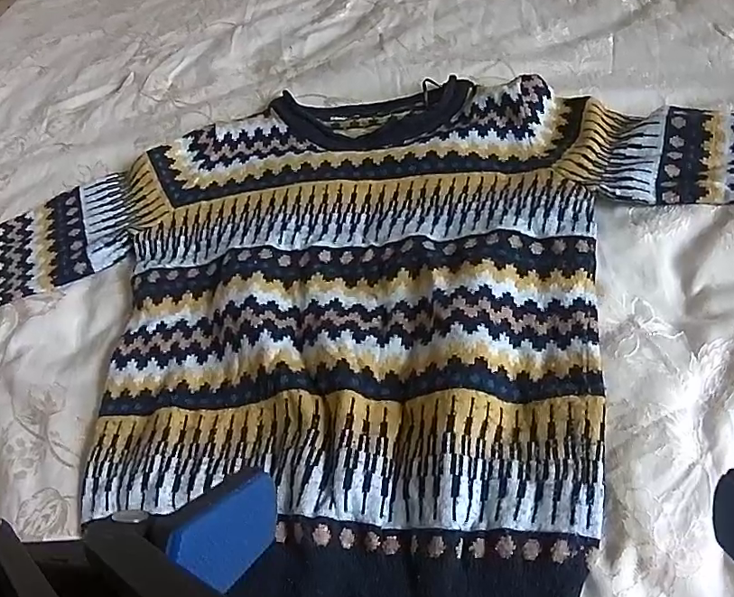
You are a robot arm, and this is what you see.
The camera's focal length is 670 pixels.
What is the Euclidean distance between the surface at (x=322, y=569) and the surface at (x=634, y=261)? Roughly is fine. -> The actual distance between the surface at (x=322, y=569) and the surface at (x=634, y=261) is close to 12 inches.
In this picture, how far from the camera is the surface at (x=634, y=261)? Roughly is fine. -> The estimated depth of the surface at (x=634, y=261) from the camera is 19 inches.
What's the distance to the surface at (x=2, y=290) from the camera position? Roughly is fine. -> The surface at (x=2, y=290) is at a depth of 24 inches.
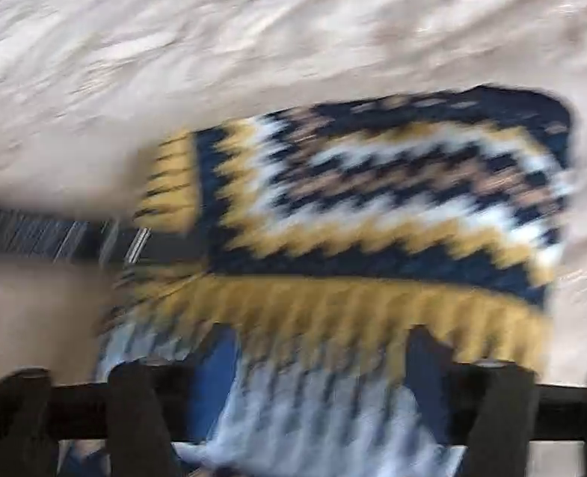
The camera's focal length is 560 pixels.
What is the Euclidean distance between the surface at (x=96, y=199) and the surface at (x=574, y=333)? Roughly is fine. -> The actual distance between the surface at (x=96, y=199) and the surface at (x=574, y=333) is close to 13 inches.
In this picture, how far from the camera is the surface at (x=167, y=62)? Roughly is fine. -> The estimated depth of the surface at (x=167, y=62) from the camera is 19 inches.
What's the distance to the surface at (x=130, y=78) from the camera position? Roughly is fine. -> The surface at (x=130, y=78) is at a depth of 19 inches.
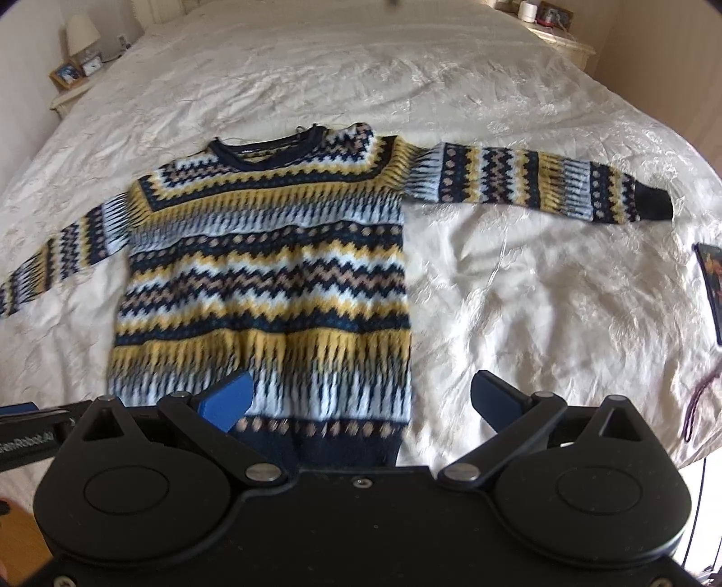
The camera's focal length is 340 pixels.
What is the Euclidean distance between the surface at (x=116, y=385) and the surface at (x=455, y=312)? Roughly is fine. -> The actual distance between the surface at (x=116, y=385) and the surface at (x=455, y=312) is close to 16 inches.
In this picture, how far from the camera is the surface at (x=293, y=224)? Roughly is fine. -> The estimated depth of the surface at (x=293, y=224) from the camera is 16 inches.
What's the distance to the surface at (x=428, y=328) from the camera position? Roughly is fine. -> The surface at (x=428, y=328) is at a depth of 14 inches.
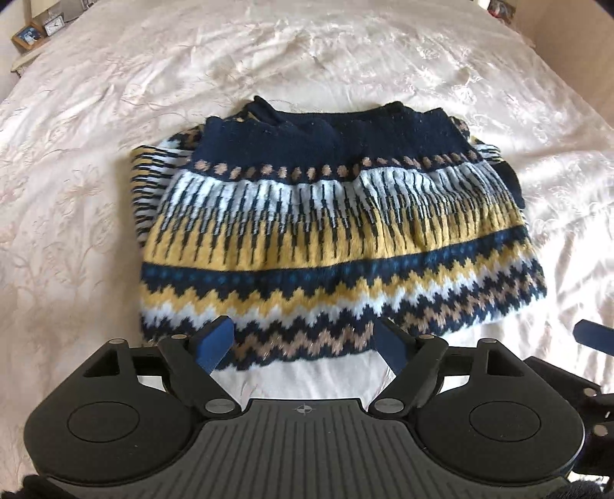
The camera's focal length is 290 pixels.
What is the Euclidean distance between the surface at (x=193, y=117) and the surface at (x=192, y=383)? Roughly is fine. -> The actual distance between the surface at (x=193, y=117) and the surface at (x=192, y=383) is close to 13 inches.
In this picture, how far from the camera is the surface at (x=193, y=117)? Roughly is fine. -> The estimated depth of the surface at (x=193, y=117) from the camera is 12 inches.
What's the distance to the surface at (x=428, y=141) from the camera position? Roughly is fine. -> The surface at (x=428, y=141) is at a depth of 11 inches.
